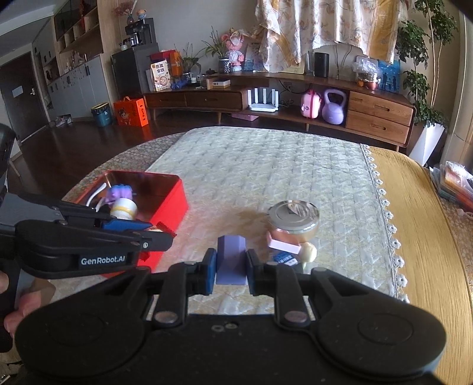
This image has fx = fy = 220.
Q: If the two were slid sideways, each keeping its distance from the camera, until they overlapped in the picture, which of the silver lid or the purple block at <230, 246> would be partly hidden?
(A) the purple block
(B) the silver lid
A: B
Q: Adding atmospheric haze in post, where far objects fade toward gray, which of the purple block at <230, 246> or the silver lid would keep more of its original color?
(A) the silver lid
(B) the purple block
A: B
